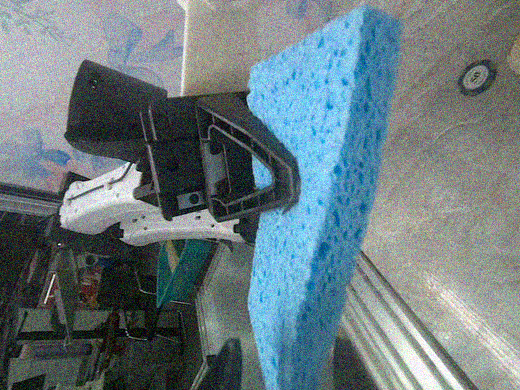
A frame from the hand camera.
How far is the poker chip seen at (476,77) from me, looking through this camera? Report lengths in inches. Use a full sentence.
The poker chip seen at (476,77) has a depth from the camera of 13.1 inches.

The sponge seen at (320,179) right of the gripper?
yes

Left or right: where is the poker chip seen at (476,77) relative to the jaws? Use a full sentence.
Horizontally, the poker chip seen at (476,77) is offset from the gripper to the right.

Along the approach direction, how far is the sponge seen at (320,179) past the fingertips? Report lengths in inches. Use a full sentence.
In the pointing direction, the distance still to close between the jaws and the sponge seen at (320,179) is 0.6 inches.

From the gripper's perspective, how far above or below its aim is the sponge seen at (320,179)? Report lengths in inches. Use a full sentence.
On the wrist cam picture, the sponge seen at (320,179) is away from where the fingers aim, vertically, by 2.1 inches up.

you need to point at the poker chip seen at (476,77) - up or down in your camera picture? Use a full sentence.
To aim directly at the poker chip seen at (476,77), the end effector must shift, in its own camera frame, up.

